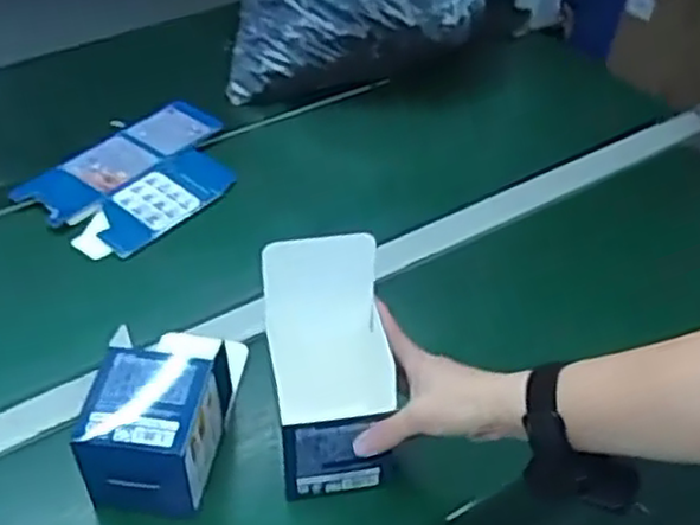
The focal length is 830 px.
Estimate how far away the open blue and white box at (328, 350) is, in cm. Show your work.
Edges: (316, 238), (349, 492)
Physical size ≈ 18.7 cm
Size in pixels = √((349 - 316)² + (492 - 238)²) = 256 px
Distance from the camera = focal length × physical size / size in pixels = 830 × 18.7 / 256 = 60.6 cm
